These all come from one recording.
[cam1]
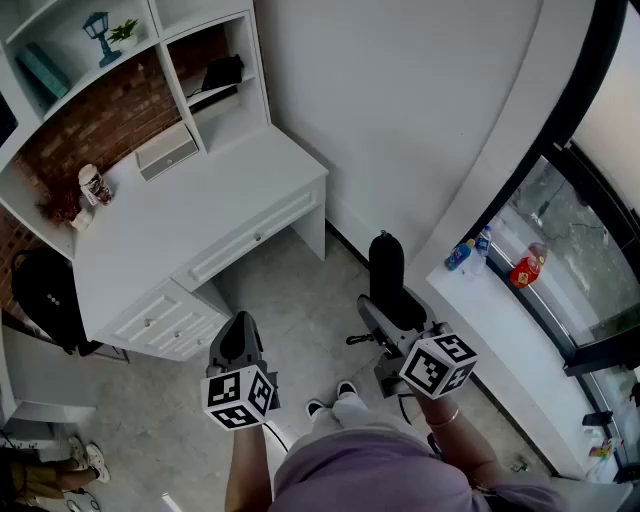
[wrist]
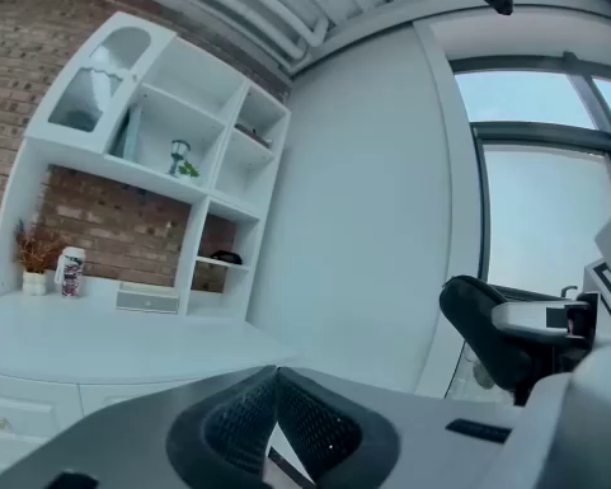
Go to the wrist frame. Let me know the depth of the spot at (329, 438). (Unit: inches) 2.1 inches
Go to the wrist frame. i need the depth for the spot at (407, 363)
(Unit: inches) 21.4 inches
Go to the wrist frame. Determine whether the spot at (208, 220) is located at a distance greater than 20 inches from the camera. yes
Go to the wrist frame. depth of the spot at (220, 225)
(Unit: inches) 41.1 inches
